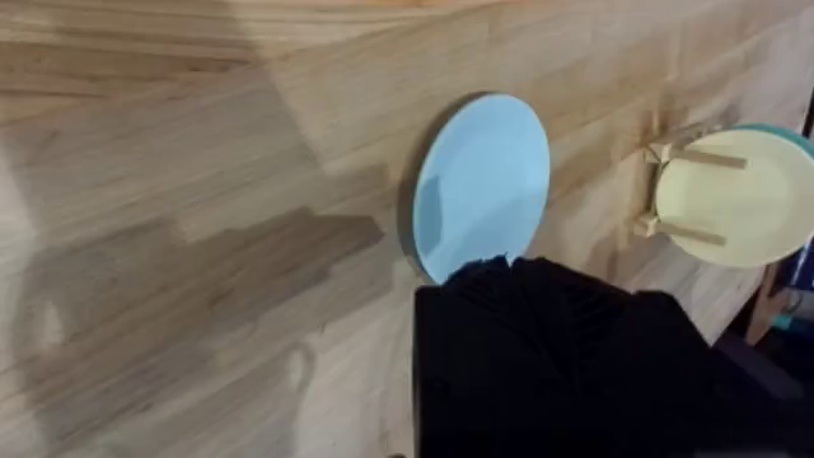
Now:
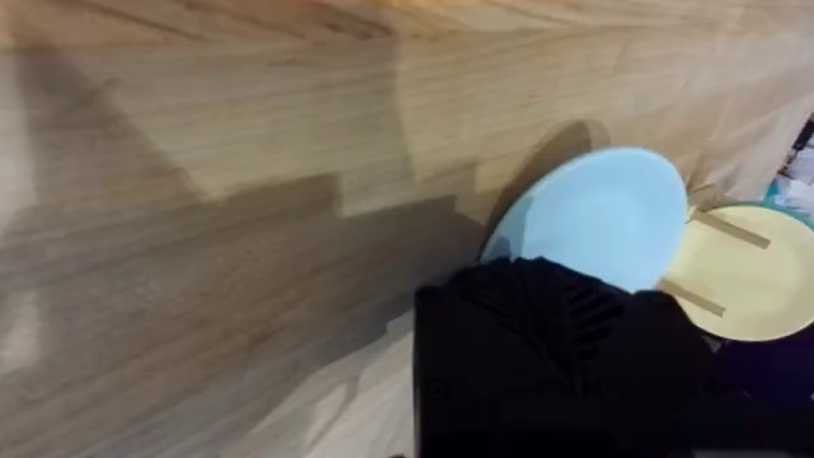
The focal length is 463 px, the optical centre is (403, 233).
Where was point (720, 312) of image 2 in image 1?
[722, 242]
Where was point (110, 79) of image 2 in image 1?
[52, 132]
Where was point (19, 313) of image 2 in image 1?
[34, 284]
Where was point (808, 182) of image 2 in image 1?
out of view
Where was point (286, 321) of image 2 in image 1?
[234, 284]
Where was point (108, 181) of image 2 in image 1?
[68, 194]
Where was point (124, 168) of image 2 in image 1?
[76, 184]
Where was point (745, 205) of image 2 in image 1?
[718, 131]
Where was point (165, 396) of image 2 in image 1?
[151, 344]
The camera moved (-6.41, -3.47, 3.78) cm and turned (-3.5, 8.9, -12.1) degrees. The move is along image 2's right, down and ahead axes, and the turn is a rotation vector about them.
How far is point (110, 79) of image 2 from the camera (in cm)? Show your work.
Match in image 1: (52, 132)
Lens distortion: small
With the camera's turn undone = (52, 132) rotated by (3.5, -8.9, 12.1) degrees = (-48, -7)
Disparity in x = -48 − 110 = -158 px
Pixels from centre = -48 − 403 = -451 px
Depth = (focal length × move right − pixels from centre × move ahead) / disparity = (463 × (-6.41) − (-451) × 3.78) / (-158) = (-2967.83 − (-1704.78)) / (-158) = -1263.05 / (-158) = 8.0 cm
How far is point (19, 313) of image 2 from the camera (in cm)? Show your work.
Match in image 1: (34, 284)
Lens distortion: small
With the camera's turn undone = (34, 284) rotated by (3.5, -8.9, 12.1) degrees = (-101, 162)
Disparity in y = 162 − 313 = -151 px
Pixels from centre = 162 − 233 = -71 px
Depth = (focal length × move down − pixels from centre × move ahead) / disparity = (463 × (-3.47) − (-71) × 3.78) / (-151) = (-1606.61 − (-268.38)) / (-151) = -1338.23 / (-151) = 8.9 cm
